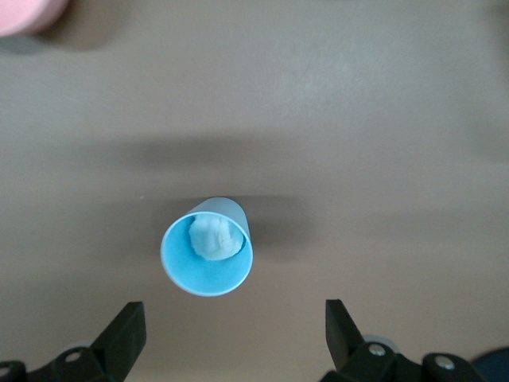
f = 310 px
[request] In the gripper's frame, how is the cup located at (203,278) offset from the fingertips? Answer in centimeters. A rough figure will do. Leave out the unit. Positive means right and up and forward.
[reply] [-4, -3, 12]
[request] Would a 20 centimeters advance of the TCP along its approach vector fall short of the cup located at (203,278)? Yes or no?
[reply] No
